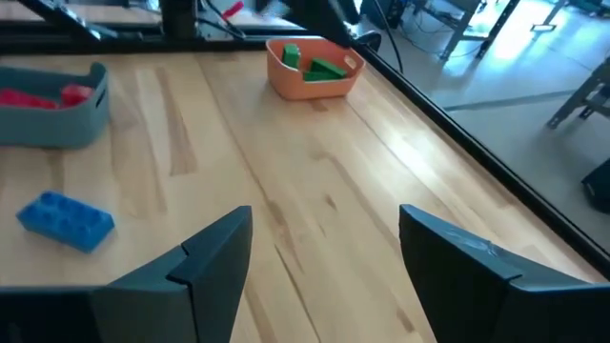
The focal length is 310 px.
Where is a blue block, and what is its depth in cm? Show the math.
Location: (58, 217)
Opposite edges: (57, 240), (73, 199)
Size in the image = √((73 - 57)² + (240 - 199)²) = 44 px
Physical size ≈ 3.5 cm
Distance = focal length · physical size / size in the image = 310 · 3.5 / 44 = 24.7 cm
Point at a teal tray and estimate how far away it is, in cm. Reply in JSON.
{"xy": [67, 128], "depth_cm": 31.5}
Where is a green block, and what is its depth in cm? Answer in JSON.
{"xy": [320, 65], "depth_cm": 52.9}
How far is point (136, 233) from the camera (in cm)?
28.6
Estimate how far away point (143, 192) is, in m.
0.318
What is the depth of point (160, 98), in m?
0.431
